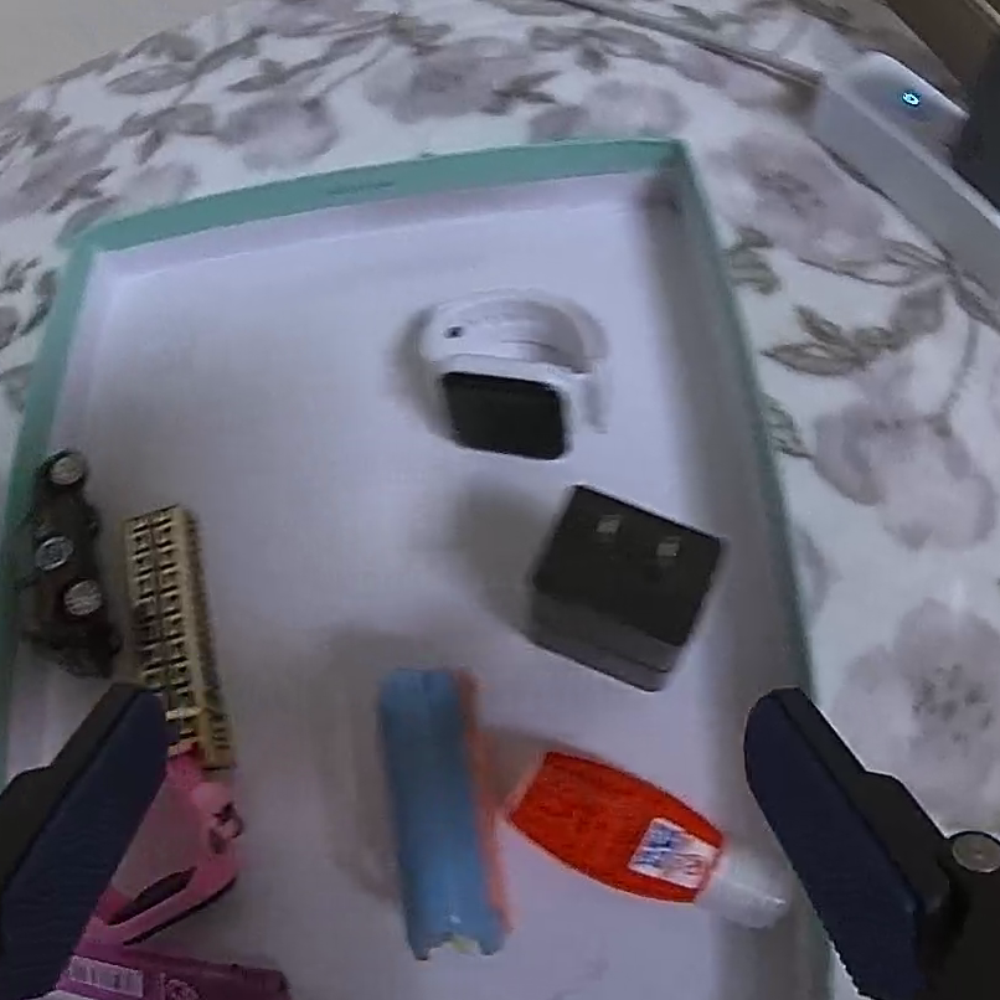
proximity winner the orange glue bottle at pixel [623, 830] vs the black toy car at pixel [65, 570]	orange glue bottle
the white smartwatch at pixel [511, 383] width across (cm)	4.8
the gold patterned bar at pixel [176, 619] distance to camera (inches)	8.3
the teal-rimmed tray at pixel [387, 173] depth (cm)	25.6
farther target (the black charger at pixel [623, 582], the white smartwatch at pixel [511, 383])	white smartwatch
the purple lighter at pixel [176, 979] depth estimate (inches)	6.7
